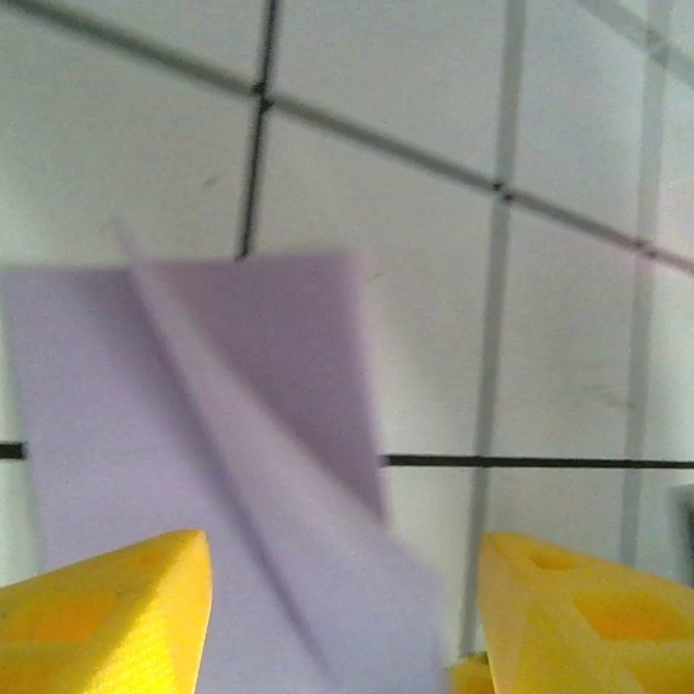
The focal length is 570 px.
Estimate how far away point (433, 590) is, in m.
0.194
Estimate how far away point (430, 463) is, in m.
0.194
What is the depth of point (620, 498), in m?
0.256
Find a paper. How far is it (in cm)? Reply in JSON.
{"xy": [194, 391], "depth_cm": 14.9}
